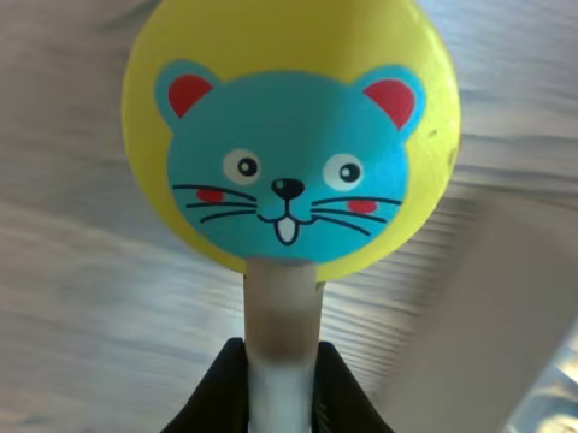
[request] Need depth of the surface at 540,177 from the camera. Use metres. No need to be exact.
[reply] 0.20 m.
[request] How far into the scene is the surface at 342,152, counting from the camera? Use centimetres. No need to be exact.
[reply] 7 cm.
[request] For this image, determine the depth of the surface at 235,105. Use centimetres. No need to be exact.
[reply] 7 cm.
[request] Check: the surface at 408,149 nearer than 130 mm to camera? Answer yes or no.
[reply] Yes.
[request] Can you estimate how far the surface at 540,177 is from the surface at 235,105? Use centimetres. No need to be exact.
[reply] 19 cm.
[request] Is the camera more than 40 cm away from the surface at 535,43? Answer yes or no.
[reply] No.
